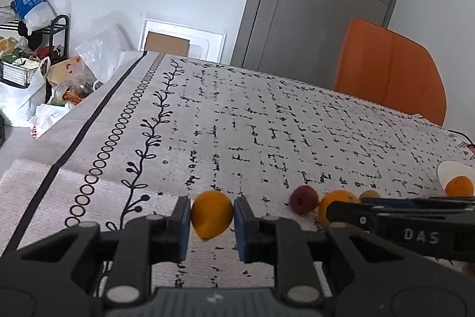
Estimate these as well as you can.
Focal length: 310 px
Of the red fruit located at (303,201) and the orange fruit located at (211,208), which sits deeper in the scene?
the red fruit
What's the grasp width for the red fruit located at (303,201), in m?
0.025m
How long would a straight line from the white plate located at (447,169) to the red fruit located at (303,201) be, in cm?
24.4cm
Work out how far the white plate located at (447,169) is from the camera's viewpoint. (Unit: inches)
12.4in
